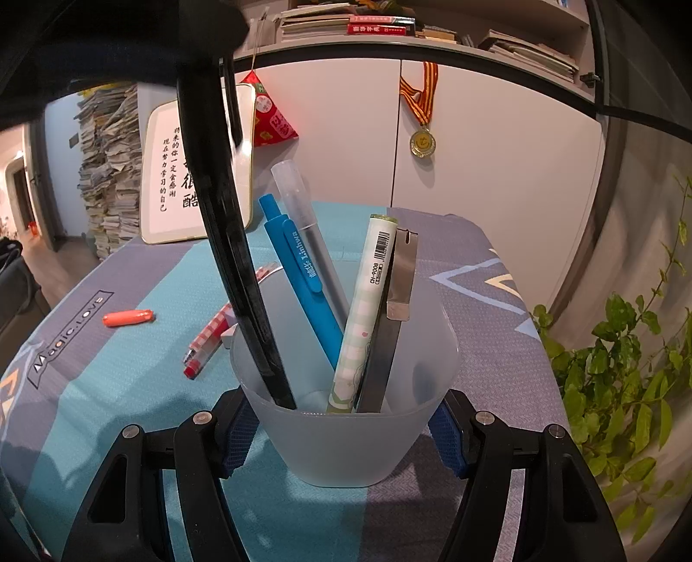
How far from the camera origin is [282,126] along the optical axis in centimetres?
50.6

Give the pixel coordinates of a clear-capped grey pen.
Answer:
[303,208]

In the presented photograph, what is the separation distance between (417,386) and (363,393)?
3.2 cm

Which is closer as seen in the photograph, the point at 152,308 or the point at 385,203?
the point at 152,308

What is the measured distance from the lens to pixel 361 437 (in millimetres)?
71

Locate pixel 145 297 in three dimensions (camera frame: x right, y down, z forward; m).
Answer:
(-0.219, 0.002, 0.234)

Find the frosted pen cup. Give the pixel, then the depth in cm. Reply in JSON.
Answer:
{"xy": [346, 441], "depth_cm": 7.2}

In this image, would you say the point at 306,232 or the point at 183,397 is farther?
the point at 183,397

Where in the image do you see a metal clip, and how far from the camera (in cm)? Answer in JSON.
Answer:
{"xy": [389, 346], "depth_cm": 9.5}

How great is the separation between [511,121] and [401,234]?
59.2 centimetres

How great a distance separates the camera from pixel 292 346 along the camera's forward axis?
12.5 cm

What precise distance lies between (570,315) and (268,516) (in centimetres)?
91.7

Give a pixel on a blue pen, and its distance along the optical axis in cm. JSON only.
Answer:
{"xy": [303, 277], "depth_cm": 9.6}

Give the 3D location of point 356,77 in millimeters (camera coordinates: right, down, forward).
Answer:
(27, -476, 437)

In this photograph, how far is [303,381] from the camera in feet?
0.474

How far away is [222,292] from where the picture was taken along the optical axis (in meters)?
0.246

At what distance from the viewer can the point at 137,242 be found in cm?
33.7

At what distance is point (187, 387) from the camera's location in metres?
0.159

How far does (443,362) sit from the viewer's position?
94 mm

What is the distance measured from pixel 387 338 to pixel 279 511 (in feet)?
0.349

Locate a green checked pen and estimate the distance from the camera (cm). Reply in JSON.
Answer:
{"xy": [363, 316], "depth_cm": 9.1}

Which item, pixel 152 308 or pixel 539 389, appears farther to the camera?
pixel 152 308
